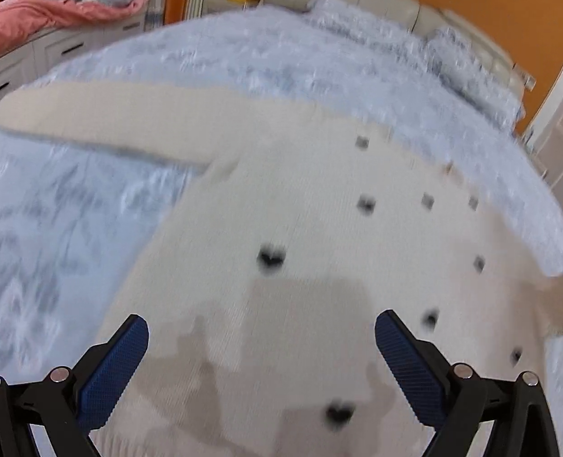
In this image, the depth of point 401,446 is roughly 15 cm.
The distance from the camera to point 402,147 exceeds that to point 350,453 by 30 cm.
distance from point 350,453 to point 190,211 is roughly 24 cm
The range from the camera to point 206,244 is 22 cm.
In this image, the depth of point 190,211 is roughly 23 cm.
